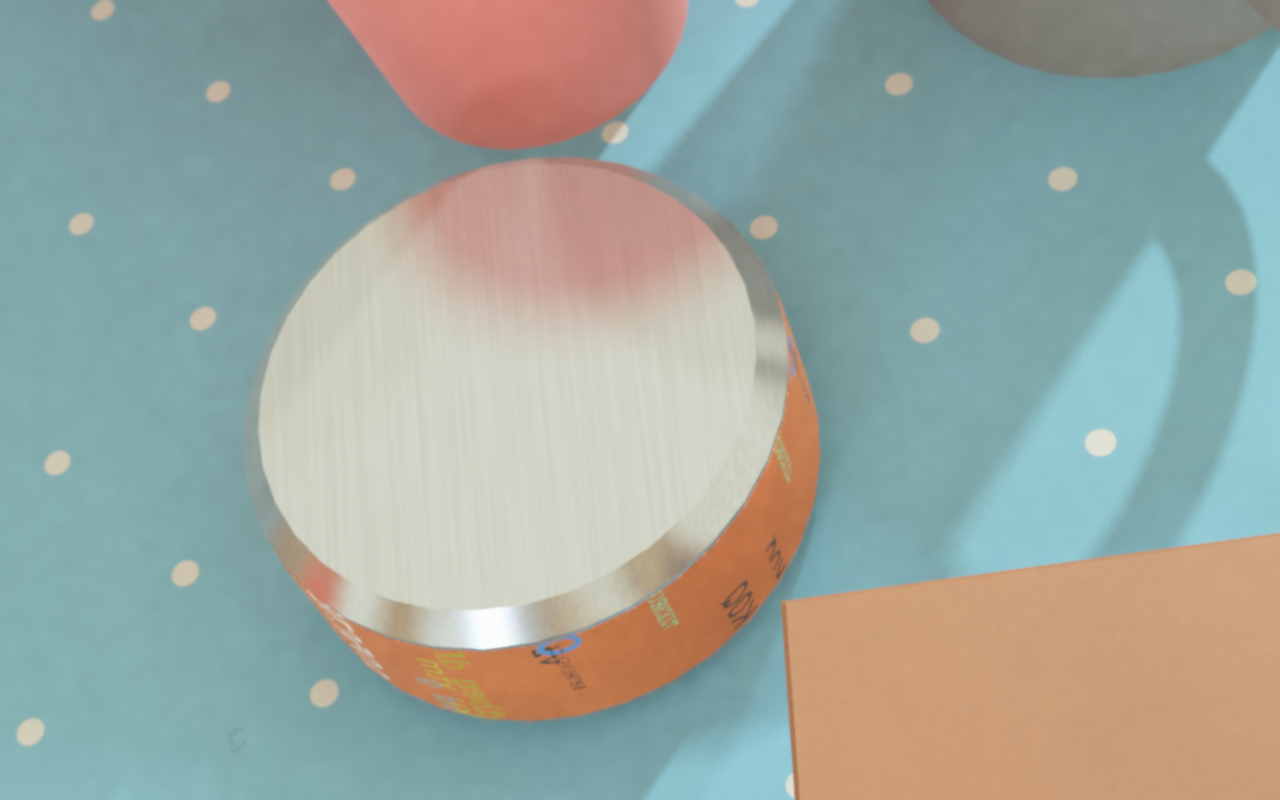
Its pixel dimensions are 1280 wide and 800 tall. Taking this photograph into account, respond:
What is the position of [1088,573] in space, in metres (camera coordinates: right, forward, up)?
(0.057, 0.327, -0.022)

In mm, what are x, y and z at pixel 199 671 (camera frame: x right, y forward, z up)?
(-70, 408, -43)

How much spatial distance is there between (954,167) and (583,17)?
0.217 ft

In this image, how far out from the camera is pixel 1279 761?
309 millimetres

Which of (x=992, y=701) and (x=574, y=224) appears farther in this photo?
(x=574, y=224)

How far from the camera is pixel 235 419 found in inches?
16.97

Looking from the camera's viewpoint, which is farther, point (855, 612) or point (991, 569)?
point (991, 569)

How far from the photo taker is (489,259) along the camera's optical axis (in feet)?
1.284

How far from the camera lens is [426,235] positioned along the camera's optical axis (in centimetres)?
39.6

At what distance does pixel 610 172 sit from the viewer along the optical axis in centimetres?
39.4

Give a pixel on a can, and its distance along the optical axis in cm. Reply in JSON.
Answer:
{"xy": [535, 439], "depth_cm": 37.3}

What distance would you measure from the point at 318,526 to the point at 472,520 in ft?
0.078

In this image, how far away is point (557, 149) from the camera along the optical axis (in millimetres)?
444

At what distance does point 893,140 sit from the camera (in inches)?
16.84

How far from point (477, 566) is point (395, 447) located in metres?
0.025

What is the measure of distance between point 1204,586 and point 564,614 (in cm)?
9.0

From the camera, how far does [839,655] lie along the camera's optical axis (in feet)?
1.081

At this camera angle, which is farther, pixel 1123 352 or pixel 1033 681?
pixel 1123 352
